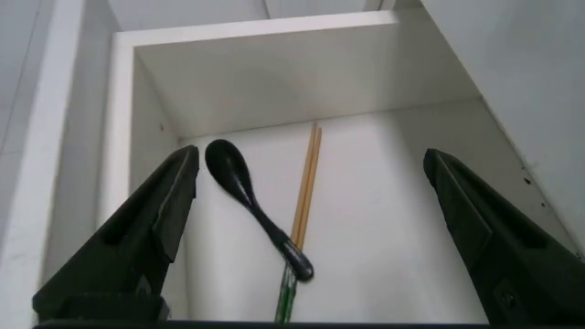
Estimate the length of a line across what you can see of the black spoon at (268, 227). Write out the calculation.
Real span ≈ 17.5 cm
Edge pixels: (211, 142), (304, 280)
Span in pixels = √((304 − 211)² + (280 − 142)²) = 166 px
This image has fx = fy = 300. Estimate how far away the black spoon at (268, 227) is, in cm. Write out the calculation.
Depth = focal length × real span / span in pixels = 300 × 17.5 / 166 = 31.6 cm
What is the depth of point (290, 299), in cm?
27.7
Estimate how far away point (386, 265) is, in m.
0.306
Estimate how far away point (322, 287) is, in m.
0.290
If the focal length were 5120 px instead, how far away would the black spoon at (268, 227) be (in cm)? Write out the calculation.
Depth = focal length × real span / span in pixels = 5120 × 17.5 / 166 = 539.8 cm
